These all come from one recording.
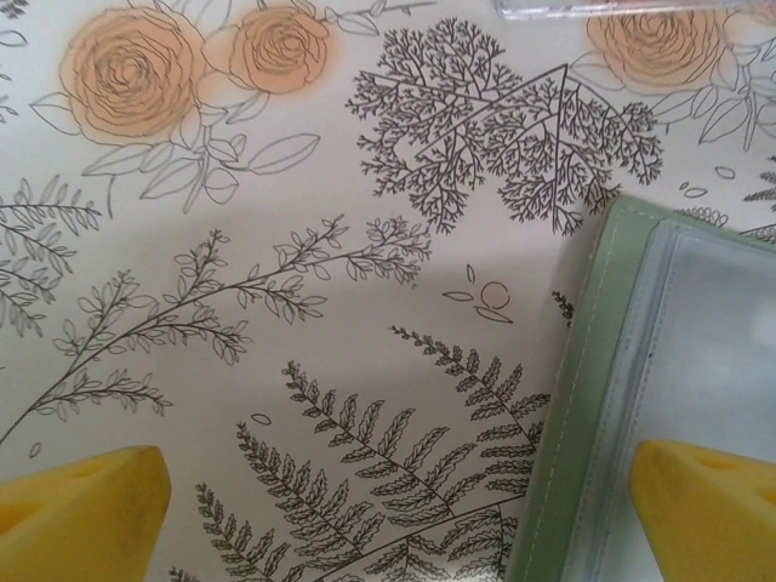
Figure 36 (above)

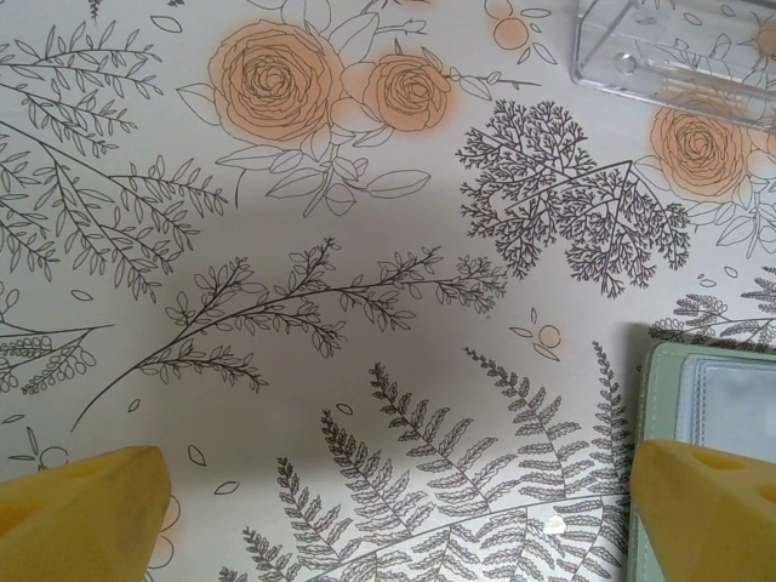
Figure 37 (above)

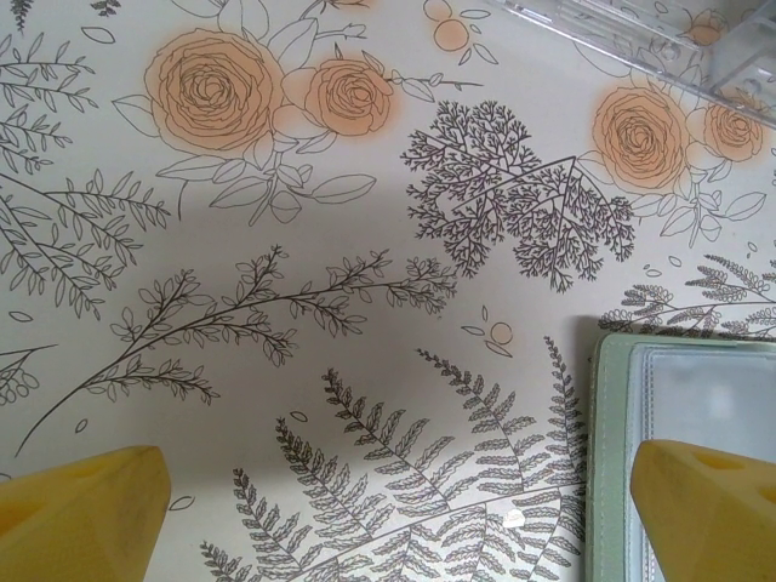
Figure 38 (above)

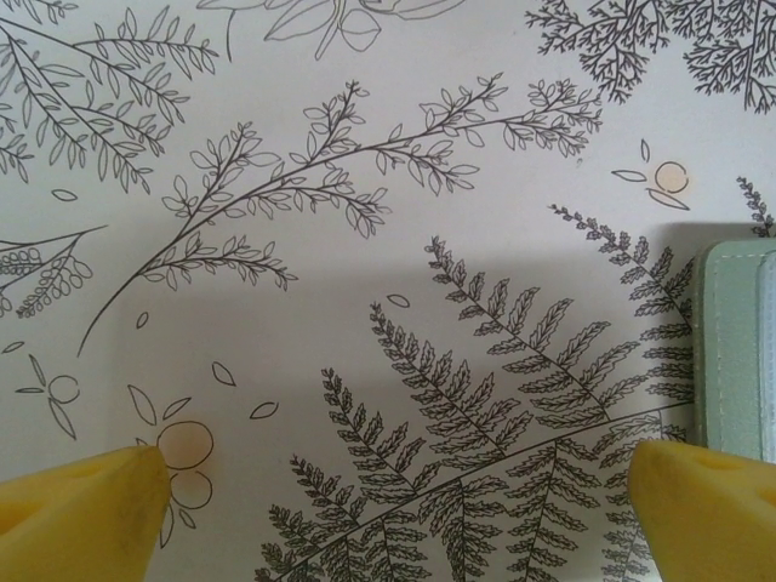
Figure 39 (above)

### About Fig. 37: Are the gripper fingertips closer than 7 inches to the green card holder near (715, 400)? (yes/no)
yes

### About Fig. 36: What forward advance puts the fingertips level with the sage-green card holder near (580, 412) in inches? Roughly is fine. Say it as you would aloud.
one inch

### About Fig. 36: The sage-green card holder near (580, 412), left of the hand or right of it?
right

